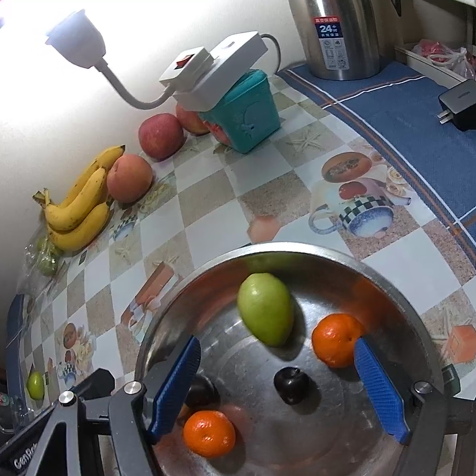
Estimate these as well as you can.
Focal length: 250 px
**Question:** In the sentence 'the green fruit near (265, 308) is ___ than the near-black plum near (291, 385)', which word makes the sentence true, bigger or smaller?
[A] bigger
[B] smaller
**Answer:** A

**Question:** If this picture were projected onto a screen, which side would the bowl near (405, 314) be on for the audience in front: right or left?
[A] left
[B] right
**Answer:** B

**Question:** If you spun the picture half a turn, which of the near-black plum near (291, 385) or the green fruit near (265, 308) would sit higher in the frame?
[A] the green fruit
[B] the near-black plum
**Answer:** B

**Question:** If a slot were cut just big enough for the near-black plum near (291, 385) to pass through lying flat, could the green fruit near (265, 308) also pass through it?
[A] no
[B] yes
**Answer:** A

